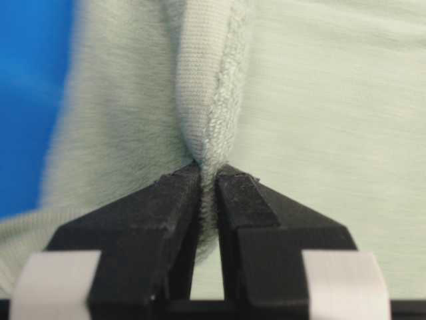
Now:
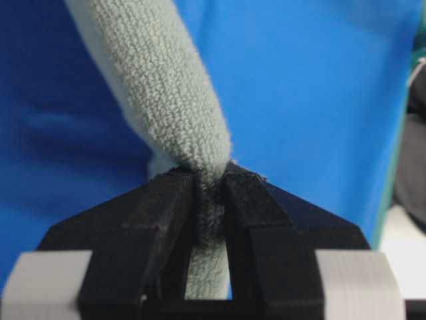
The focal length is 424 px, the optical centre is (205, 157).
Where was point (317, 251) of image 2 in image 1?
on the gripper
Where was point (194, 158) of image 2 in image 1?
moved
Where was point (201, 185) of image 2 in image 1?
moved
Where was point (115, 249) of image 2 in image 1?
on the gripper
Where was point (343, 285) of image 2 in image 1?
on the gripper
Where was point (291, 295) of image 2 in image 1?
on the gripper
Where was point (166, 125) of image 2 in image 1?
moved
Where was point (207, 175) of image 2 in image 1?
moved
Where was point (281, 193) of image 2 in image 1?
on the gripper
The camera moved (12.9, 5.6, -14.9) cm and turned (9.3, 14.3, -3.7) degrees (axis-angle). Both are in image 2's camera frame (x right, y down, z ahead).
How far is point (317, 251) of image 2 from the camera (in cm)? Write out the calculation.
Match in image 1: it moves with the camera, so can't triangulate
Depth by eye ~ 8.8 cm
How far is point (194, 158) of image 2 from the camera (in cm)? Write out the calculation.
Match in image 1: it moved, so can't triangulate
Depth by eye ~ 14.0 cm
